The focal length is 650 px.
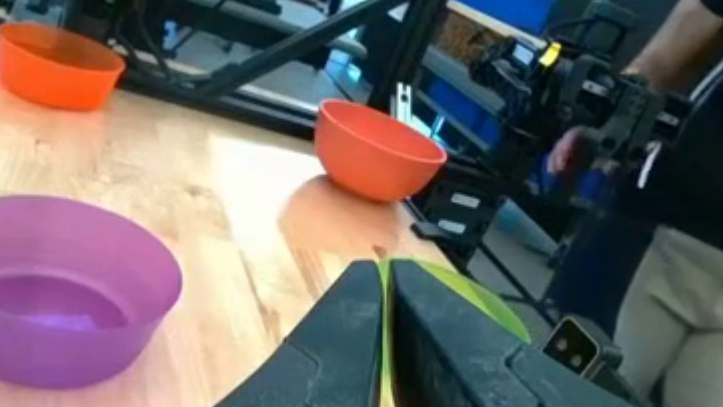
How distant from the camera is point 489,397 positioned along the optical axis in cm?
6.4

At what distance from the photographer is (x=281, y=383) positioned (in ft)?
0.21

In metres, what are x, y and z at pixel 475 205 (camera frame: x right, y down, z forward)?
(0.160, 0.002, 0.927)

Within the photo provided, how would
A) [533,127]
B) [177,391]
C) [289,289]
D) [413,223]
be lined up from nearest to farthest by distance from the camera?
[177,391], [289,289], [413,223], [533,127]

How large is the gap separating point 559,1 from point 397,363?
3.18m

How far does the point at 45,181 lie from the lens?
1.497 feet

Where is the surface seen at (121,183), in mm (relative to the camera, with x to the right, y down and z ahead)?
(-190, -16, 502)

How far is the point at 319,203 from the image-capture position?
0.64 m

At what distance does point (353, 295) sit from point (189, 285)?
34.8 cm

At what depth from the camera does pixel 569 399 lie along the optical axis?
63 millimetres

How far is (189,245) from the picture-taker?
461 millimetres

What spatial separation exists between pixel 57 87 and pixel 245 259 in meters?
0.25

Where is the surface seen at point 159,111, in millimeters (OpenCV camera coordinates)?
(-217, -99, 681)

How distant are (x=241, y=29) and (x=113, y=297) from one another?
2.641ft

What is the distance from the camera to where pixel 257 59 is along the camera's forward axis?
753 millimetres

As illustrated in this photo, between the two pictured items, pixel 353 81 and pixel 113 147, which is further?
pixel 353 81

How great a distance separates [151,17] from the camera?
686mm

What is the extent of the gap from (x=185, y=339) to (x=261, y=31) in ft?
2.68

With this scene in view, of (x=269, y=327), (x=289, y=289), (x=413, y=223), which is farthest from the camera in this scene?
(x=413, y=223)

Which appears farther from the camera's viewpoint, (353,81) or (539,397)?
(353,81)

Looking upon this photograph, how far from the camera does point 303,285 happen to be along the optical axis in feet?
1.57

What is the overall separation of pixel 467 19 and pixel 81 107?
7.918 ft

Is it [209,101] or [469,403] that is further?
[209,101]
